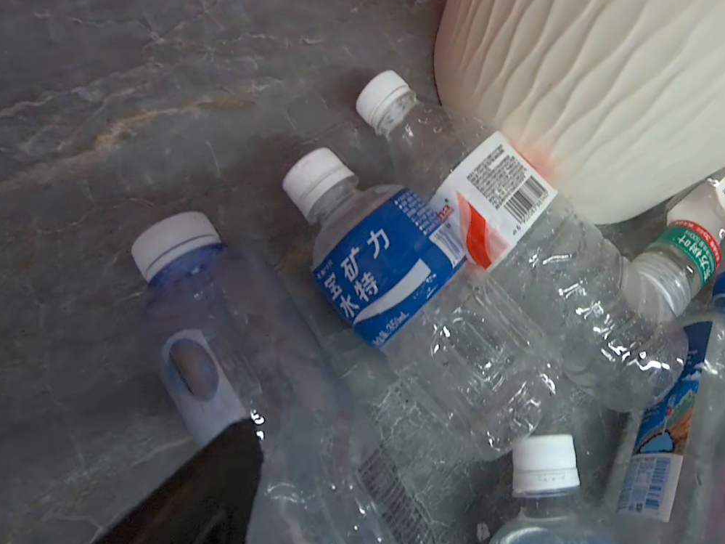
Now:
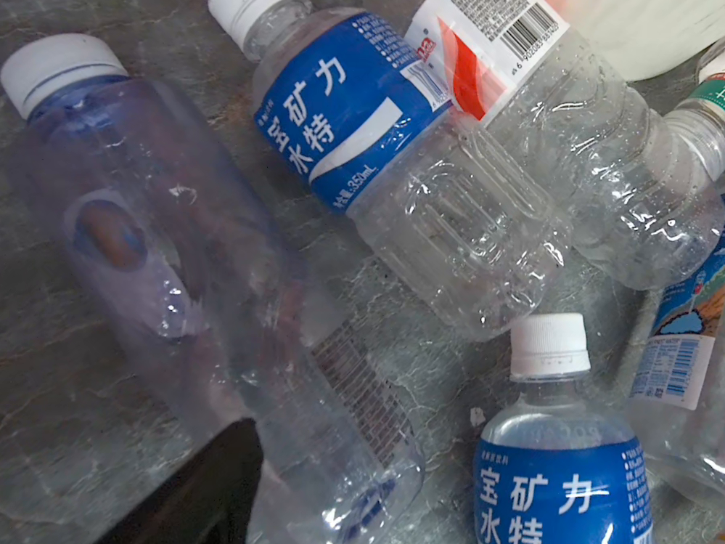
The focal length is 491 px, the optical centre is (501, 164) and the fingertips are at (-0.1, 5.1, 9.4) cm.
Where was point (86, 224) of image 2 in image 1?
[175, 360]
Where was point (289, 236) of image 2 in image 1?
[332, 367]
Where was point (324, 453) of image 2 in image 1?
out of view
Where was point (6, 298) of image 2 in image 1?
[106, 424]
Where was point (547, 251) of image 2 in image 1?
[542, 382]
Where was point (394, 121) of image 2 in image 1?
[424, 277]
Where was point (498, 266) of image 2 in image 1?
[502, 392]
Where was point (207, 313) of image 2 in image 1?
[273, 437]
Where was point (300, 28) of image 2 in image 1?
[352, 201]
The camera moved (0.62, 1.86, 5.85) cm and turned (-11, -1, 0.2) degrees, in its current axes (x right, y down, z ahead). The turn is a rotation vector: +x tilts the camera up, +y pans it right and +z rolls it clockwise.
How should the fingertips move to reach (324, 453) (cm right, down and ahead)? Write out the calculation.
Same point in image 1: out of view, so can't triangulate
Estimated depth ≈ 14.4 cm
Right of the camera ≈ -5.2 cm
Down from the camera ≈ 7.9 cm
From the fingertips = (right, down, depth) − fingertips = (-5.2, 7.9, 14.4) − (-0.1, 5.1, 9.4) = (-5.1, 2.8, 5.0) cm
Would closing now pinch that exact spot? no
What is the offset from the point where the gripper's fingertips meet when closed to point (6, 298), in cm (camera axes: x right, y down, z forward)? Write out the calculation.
Same point in image 1: (106, 424)
Lens distortion: small
Corrected for the turn = (106, 424) rotated by (11, 1, -0.2) degrees = (150, 312)
Parallax in x = 150 − 6 = 144 px
Pixels from centre = 150 − 501 = -351 px
Depth = (focal length × move right − pixels from centre × move ahead) ÷ parallax = (491 × 0.62 − (-351) × 5.85) ÷ 144 = (304.42 − (-2053.35)) ÷ 144 = 2357.77 ÷ 144 = 16.4 cm
Right of the camera ≈ -16.6 cm
Down from the camera ≈ 4.2 cm
From the fingertips = (right, down, depth) − fingertips = (-16.6, 4.2, 16.4) − (-0.1, 5.1, 9.4) = (-16.5, -0.9, 7.0) cm
Would closing now pinch that exact spot? no
